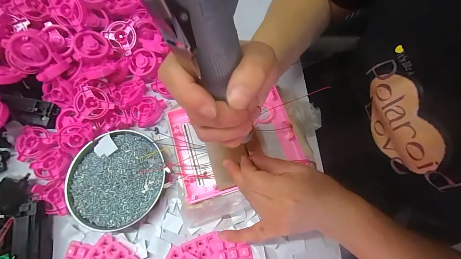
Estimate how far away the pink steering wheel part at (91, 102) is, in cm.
35.5
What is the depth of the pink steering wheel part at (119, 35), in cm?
38.3
